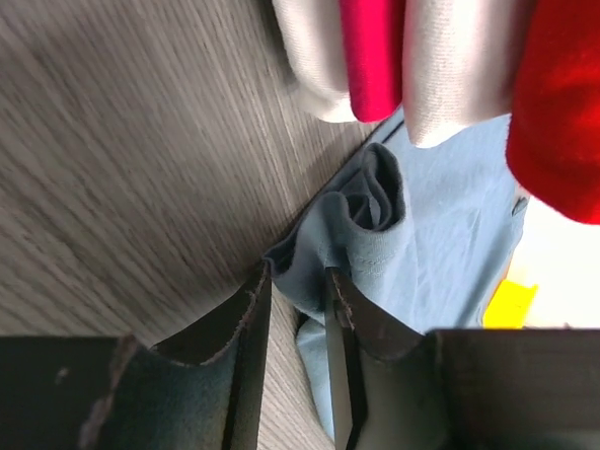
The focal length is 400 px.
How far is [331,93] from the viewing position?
106 millimetres

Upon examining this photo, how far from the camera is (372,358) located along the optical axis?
0.064 metres

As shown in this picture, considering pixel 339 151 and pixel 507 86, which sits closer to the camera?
pixel 507 86

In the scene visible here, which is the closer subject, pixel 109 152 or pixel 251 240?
pixel 109 152

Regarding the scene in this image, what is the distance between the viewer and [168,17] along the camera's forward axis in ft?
0.292

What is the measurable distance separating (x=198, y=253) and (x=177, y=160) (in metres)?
0.031

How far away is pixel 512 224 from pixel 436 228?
0.346m

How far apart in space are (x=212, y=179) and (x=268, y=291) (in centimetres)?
4.4

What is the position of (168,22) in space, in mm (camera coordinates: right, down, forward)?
(-29, -45, 89)

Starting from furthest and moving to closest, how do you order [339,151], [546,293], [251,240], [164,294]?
[546,293], [339,151], [251,240], [164,294]

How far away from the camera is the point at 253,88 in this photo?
11.5cm

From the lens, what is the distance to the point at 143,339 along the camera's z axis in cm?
11.8

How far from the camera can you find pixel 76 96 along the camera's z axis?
8.1cm

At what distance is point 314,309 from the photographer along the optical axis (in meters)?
0.156

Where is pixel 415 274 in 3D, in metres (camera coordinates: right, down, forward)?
(0.079, 0.034, 0.270)

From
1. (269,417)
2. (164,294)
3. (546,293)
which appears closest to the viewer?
(164,294)

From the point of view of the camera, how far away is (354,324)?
9.0cm

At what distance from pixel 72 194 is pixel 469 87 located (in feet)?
0.283

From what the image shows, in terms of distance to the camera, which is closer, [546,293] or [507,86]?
[507,86]

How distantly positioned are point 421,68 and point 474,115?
0.015 m

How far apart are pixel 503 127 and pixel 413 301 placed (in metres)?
0.173

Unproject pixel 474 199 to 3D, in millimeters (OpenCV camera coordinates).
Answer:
(150, -22, 336)

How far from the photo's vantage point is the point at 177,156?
10.4cm
